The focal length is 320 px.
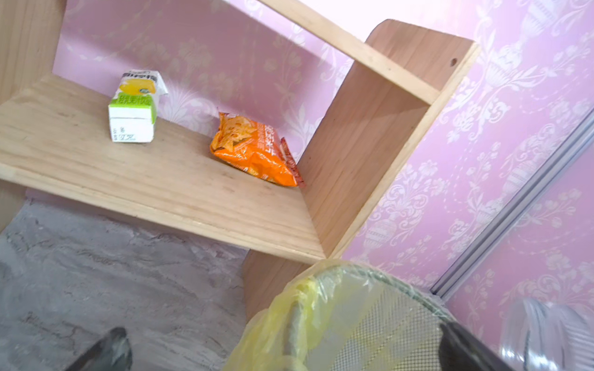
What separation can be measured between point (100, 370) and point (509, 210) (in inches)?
40.05

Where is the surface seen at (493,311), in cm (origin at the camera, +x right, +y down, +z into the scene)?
(52.1, 31.0, 88.7)

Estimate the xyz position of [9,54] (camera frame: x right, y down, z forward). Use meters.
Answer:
(-0.272, -0.116, 0.281)

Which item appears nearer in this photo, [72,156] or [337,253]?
[72,156]

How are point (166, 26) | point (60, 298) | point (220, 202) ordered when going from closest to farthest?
point (220, 202) < point (60, 298) < point (166, 26)

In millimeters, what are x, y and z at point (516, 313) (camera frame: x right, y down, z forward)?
(155, 84, 237)

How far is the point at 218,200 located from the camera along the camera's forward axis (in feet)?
1.209

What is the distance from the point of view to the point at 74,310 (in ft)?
1.343

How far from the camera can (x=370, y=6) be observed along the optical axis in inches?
20.49

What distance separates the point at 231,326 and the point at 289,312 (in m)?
0.340

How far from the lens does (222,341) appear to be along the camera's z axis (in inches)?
19.27

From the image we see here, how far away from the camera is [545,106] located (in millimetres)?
736

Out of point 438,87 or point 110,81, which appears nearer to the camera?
point 438,87

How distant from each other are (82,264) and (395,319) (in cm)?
43.3

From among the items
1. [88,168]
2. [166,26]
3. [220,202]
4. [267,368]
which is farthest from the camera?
[166,26]

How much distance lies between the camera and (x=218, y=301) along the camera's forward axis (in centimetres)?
54.1

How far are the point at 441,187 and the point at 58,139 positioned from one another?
0.765 meters

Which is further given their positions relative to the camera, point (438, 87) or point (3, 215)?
point (3, 215)

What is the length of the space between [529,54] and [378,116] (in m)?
0.498

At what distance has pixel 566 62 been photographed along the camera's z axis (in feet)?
2.243

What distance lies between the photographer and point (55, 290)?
41.5 centimetres

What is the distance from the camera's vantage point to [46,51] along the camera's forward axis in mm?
358

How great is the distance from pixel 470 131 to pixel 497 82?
4.24 inches
